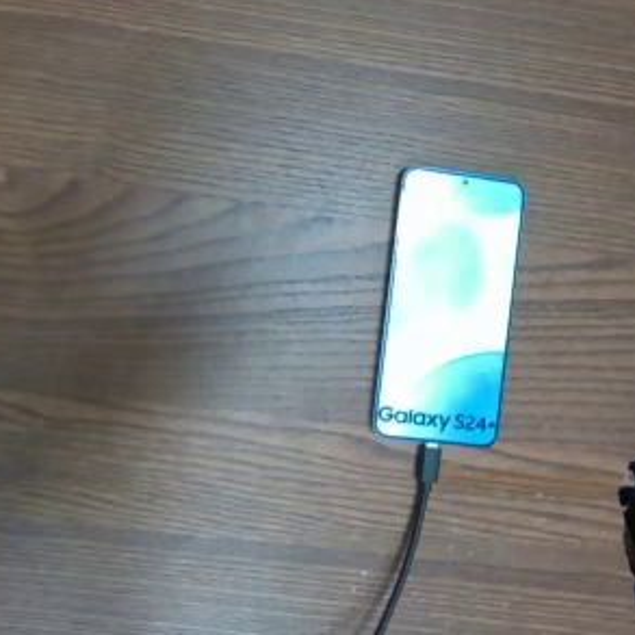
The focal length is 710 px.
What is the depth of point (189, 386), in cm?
40.1
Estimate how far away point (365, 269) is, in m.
0.413
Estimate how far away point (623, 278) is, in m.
0.431
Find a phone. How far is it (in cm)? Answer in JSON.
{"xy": [447, 319], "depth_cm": 41.0}
